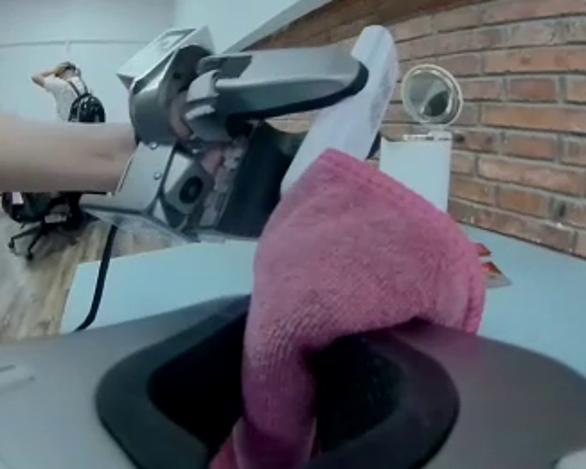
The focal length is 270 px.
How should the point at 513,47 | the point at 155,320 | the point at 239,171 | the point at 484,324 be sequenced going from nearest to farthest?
the point at 155,320 < the point at 239,171 < the point at 484,324 < the point at 513,47

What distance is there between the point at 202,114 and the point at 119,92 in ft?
13.416

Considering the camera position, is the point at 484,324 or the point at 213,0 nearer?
the point at 484,324

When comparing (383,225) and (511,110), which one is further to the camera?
(511,110)

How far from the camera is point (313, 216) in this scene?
0.327ft

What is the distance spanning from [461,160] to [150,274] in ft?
2.322

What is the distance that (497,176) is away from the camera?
51.0 centimetres

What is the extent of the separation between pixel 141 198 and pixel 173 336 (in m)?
0.091

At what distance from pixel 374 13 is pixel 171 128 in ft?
2.720

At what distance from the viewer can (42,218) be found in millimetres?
2122

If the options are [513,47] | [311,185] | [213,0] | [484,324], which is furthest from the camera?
[213,0]

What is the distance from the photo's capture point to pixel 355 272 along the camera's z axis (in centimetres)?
9.0

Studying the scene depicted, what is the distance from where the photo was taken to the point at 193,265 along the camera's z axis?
19.74 inches

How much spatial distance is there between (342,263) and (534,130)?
599mm

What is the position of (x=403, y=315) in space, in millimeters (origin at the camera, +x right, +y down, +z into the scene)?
(36, 27, 88)

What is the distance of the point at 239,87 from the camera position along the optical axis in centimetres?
12.2

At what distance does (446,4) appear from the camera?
0.444 metres

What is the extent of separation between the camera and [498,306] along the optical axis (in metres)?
0.347

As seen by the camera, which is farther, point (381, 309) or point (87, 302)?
point (87, 302)

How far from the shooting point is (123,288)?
1.392 feet

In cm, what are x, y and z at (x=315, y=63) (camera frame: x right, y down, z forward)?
(1.2, -8.2, 11.3)

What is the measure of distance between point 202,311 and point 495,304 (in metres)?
0.420

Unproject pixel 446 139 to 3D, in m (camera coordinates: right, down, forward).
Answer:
(0.270, -0.154, 0.415)
